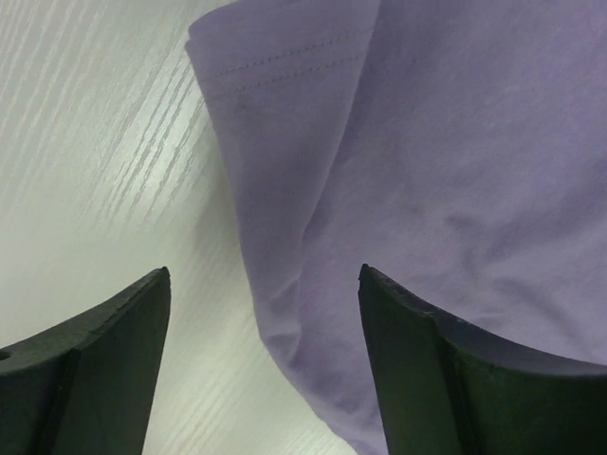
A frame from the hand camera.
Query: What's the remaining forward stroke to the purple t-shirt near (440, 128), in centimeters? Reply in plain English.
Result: Still 4.8 cm.
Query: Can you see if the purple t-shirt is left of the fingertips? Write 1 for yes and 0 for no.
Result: 0
